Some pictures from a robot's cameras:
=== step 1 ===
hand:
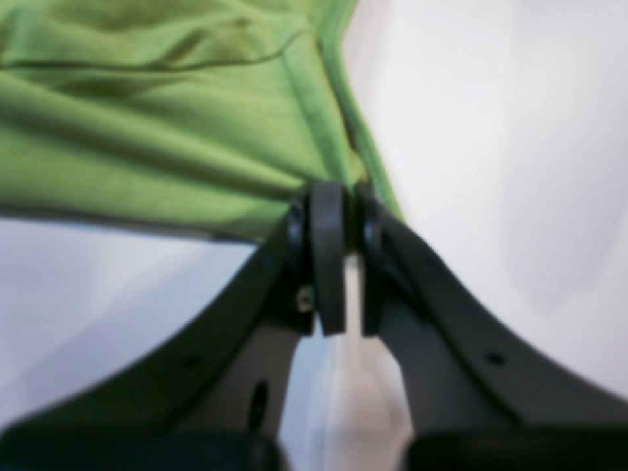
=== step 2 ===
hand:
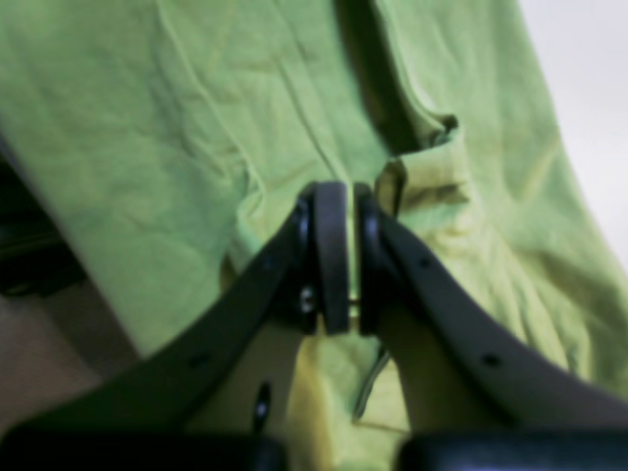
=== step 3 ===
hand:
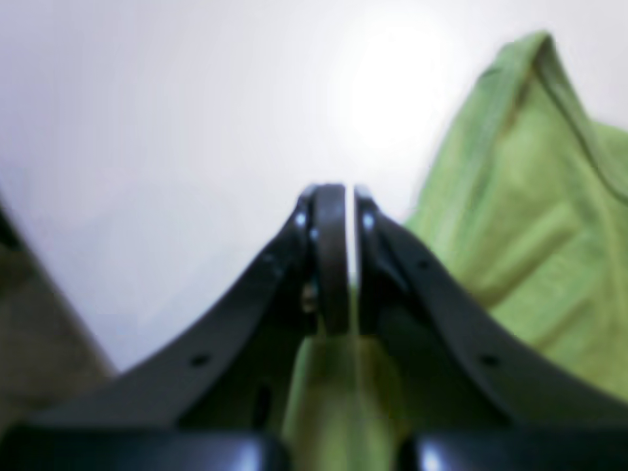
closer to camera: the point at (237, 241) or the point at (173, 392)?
the point at (173, 392)
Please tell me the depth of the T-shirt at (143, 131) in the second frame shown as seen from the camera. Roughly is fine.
150 mm
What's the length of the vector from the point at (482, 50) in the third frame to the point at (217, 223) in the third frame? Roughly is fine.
157 mm
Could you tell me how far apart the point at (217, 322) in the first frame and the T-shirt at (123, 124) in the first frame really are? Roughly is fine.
66 mm
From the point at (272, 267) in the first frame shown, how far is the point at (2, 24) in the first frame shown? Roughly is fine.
94 mm
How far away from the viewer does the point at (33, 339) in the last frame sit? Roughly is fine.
1152 mm
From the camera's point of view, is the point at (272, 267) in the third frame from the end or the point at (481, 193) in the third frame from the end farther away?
the point at (481, 193) in the third frame from the end
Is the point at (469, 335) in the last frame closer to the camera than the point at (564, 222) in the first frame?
yes
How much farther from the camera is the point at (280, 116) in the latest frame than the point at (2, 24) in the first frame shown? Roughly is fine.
89 mm
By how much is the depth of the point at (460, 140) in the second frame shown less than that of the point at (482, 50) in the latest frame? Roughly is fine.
35 mm
